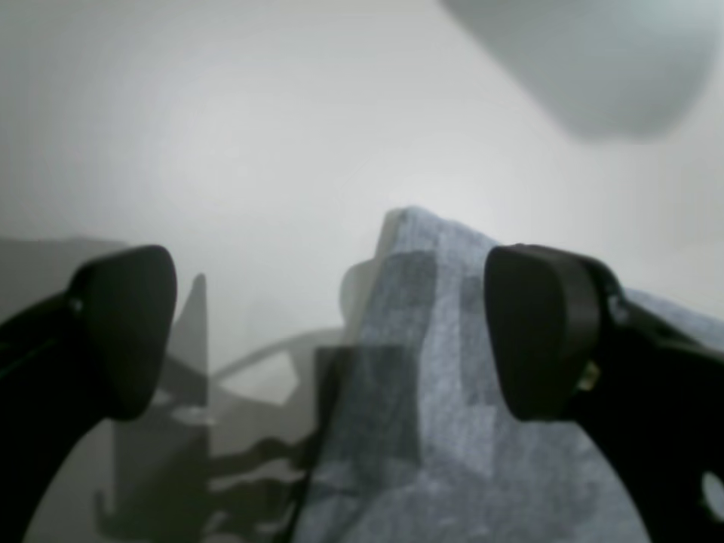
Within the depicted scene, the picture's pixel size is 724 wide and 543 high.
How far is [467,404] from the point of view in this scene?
158mm

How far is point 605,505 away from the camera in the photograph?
0.553ft

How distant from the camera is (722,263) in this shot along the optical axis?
169 mm

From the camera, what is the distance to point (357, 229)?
153 mm

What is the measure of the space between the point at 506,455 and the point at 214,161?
15.7 centimetres

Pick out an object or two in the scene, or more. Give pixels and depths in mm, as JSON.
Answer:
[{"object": "shirt", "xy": [418, 421], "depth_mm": 156}]

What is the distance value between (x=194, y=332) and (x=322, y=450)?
65 mm

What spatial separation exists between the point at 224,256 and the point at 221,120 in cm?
5.0

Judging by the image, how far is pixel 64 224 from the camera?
0.468 feet

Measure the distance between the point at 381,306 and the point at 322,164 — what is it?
5.7 cm

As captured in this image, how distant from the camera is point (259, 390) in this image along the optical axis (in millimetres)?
154

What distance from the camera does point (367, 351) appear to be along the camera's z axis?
15.4 cm

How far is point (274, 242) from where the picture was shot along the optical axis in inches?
5.93

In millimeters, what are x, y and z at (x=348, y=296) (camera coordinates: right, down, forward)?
(-6, 10, 154)

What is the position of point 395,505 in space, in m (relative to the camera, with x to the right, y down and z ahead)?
(0.013, 0.091, 0.159)
